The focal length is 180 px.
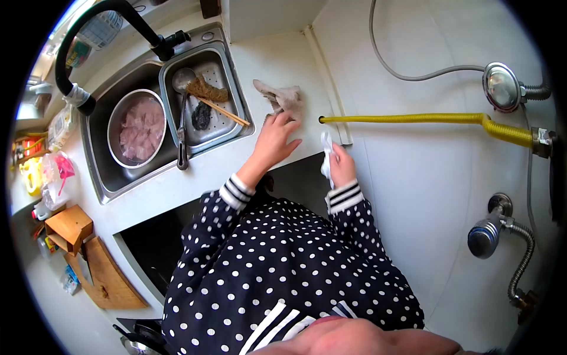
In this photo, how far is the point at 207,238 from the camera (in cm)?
28.6

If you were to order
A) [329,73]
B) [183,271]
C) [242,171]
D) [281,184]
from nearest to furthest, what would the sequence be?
[183,271] < [242,171] < [329,73] < [281,184]

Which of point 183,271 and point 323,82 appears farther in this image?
point 323,82

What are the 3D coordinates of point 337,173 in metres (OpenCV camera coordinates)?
(0.110, -0.017, 0.392)

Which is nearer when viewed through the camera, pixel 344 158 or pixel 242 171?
pixel 242 171

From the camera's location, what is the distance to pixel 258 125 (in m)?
0.467

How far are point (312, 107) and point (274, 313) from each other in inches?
19.57

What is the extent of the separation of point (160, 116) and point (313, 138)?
1.847 feet

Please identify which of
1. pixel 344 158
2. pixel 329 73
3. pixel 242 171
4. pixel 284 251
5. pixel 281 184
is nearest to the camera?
pixel 284 251

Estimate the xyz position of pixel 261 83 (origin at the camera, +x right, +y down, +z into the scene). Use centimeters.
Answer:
(-6.7, -25.6, 42.4)

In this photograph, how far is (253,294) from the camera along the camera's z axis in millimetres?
191

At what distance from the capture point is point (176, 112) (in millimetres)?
448

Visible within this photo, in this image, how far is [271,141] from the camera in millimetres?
357

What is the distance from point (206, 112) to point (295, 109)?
29.0 cm

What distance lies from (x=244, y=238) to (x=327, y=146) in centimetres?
27.7

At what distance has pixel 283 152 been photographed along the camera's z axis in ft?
1.203

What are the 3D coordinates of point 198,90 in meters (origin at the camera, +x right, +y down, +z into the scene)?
(-0.285, -0.289, 0.479)

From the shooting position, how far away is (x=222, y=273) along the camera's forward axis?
204 mm

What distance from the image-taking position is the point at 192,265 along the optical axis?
0.213m

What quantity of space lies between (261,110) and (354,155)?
11.72 inches

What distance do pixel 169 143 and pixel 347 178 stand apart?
0.558 meters

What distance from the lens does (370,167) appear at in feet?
1.536

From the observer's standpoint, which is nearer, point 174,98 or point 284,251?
point 284,251
